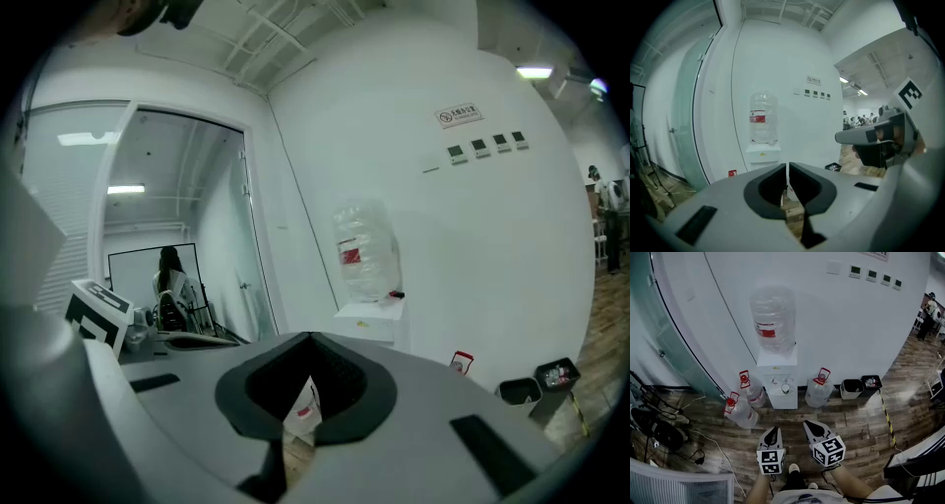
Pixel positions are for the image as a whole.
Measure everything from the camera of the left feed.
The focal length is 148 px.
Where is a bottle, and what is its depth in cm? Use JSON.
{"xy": [366, 254], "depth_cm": 57.7}
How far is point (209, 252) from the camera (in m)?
2.562
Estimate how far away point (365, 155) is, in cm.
74.3
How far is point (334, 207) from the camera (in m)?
0.900
